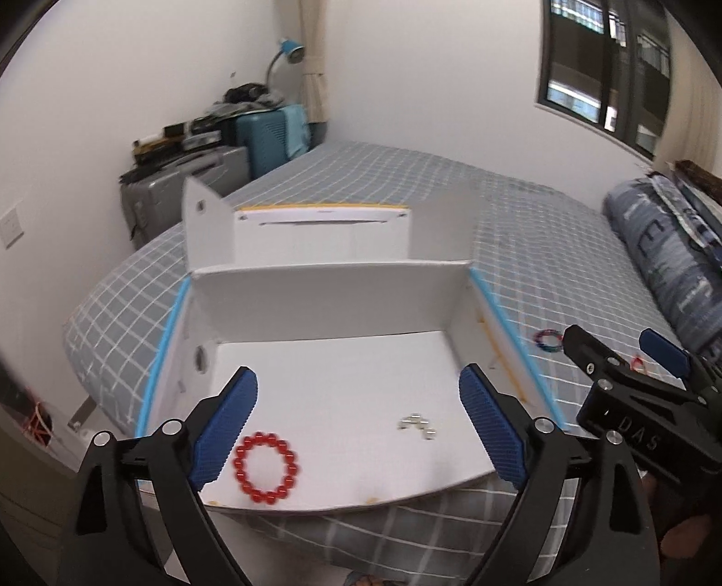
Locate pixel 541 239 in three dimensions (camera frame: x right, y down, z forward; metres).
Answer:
(0.572, -0.171, 0.748)

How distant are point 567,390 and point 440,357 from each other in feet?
0.705

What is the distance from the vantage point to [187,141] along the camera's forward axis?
2.390ft

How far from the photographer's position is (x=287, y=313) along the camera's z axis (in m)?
0.332

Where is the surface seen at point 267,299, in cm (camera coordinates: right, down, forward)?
(-10.8, 0.7, 31.3)

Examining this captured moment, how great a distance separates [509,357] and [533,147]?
3.846 ft

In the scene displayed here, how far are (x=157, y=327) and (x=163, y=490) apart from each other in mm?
403

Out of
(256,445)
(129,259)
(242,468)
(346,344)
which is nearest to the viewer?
(242,468)

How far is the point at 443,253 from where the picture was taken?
0.408m

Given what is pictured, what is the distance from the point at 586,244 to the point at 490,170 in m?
0.553

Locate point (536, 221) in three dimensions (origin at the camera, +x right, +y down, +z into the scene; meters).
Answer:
(0.623, -0.256, 0.835)

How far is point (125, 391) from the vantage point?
266mm

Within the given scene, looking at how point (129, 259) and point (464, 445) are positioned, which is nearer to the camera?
point (464, 445)

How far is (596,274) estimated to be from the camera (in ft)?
2.058

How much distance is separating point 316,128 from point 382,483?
4.825 ft

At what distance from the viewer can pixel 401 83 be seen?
0.994m

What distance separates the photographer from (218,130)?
82.6 cm

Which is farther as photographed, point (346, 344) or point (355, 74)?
point (355, 74)

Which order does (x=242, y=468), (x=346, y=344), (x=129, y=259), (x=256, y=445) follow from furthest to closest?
(x=129, y=259), (x=346, y=344), (x=256, y=445), (x=242, y=468)

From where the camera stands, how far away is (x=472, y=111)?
3.177ft

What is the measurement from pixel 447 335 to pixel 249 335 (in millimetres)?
278

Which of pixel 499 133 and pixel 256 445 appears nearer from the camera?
pixel 256 445

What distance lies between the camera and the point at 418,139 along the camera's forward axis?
1136 millimetres
